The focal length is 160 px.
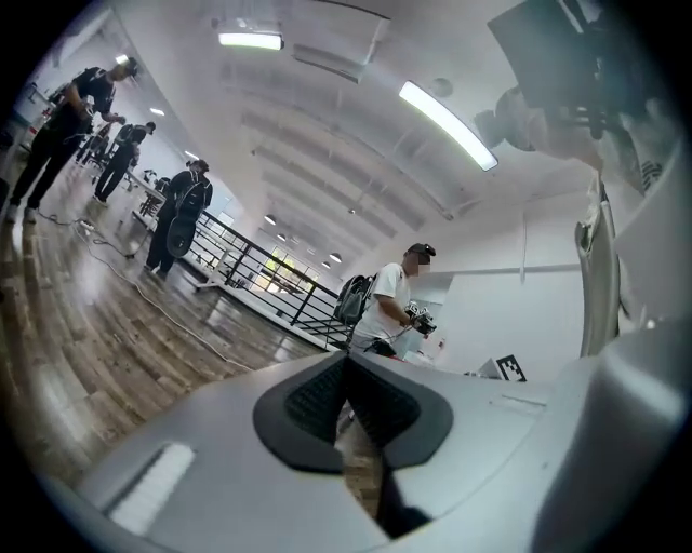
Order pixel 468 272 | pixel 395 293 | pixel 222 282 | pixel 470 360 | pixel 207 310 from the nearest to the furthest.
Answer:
pixel 395 293
pixel 470 360
pixel 207 310
pixel 468 272
pixel 222 282

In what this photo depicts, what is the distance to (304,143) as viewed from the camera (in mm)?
2987

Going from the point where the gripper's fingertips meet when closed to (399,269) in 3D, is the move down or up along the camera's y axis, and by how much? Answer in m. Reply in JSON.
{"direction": "up", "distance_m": 0.092}

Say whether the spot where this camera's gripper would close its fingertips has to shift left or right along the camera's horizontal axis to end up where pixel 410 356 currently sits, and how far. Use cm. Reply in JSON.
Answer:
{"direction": "right", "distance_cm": 76.5}

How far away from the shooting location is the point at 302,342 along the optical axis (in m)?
2.685

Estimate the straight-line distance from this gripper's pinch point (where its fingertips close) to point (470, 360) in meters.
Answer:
1.953

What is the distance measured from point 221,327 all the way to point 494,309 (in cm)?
305.7

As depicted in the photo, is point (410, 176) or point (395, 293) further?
point (410, 176)

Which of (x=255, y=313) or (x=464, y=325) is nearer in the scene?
(x=464, y=325)

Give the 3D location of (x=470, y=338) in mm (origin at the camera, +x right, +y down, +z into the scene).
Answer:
(1382, 708, 1480)

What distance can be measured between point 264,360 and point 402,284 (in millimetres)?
1611

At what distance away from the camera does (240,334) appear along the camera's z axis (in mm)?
1723

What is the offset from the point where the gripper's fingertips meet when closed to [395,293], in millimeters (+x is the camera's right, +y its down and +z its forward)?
(327, 72, 963)

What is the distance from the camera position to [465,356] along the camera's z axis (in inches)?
55.39

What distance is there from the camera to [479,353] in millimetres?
1290

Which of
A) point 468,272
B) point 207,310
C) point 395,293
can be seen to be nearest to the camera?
point 395,293

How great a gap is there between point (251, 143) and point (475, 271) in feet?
17.497

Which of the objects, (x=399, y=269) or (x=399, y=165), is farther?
(x=399, y=165)

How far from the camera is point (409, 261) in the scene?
120.0 centimetres

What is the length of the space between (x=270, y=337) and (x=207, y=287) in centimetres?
132.1

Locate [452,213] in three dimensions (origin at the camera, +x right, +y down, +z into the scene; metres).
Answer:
(2.154, -1.240, 2.845)

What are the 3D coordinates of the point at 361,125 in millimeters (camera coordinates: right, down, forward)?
(262, -2422, 2106)

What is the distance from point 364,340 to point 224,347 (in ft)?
4.464

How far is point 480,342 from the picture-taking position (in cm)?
134.9

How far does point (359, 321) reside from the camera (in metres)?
1.127

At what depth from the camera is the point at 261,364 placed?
144.6 centimetres

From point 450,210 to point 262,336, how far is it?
396.2 cm
